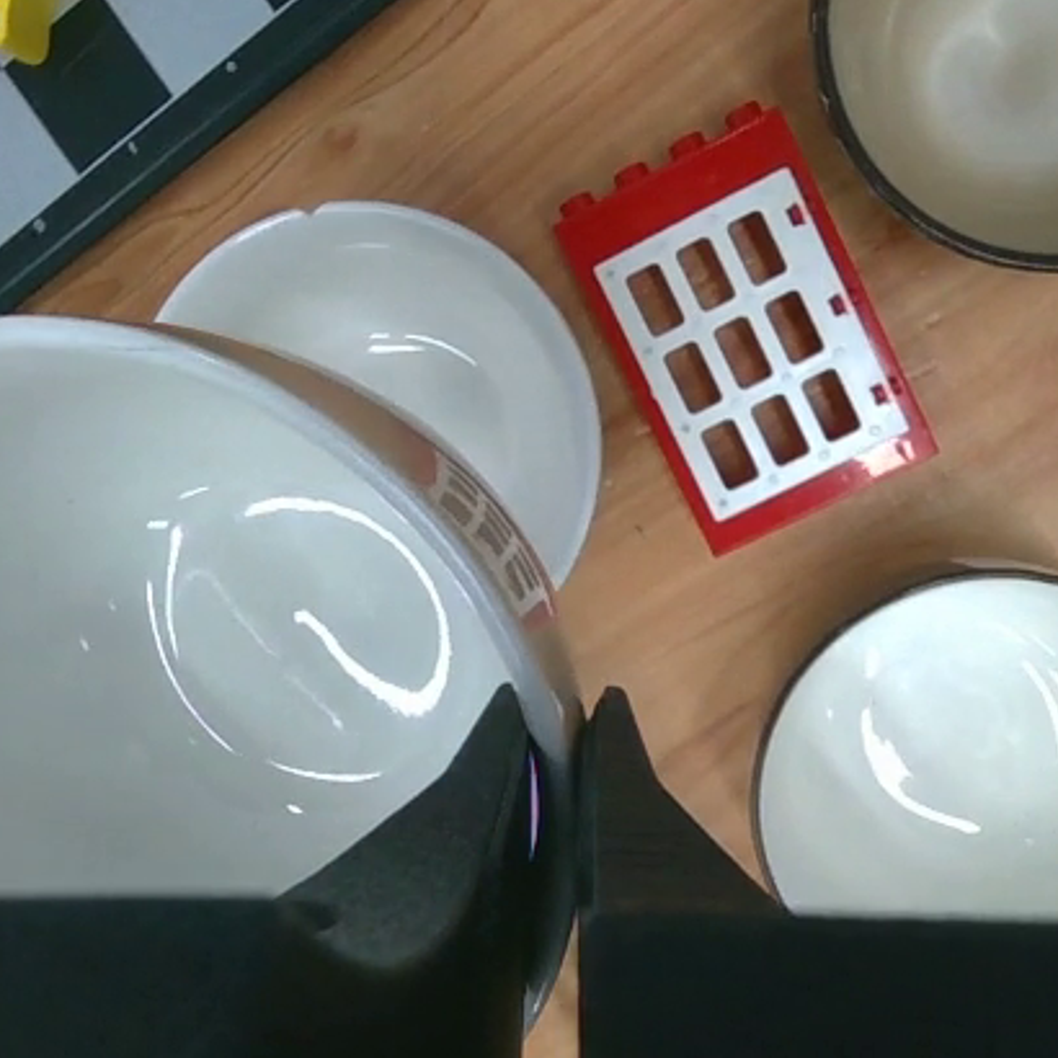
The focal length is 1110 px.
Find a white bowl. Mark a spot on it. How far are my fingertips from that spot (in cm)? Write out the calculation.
Where the fingertips would meet: pixel (567, 710), depth ~ 14.9 cm
White bowl: pixel (359, 285), depth ~ 26.3 cm
Forward = object depth - fingertip depth = 26.3 - 14.9 = 11.4 cm
Right of the fingertips ~ -5.4 cm
Down from the fingertips ~ -8.6 cm
Straight-line distance = sqrt(forward**2 + right**2 + down**2) = sqrt(11.4**2 + (-5.4)**2 + (-8.6)**2) = 15.3 cm
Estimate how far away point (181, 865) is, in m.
0.175
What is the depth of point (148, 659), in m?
0.179
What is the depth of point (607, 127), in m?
0.307
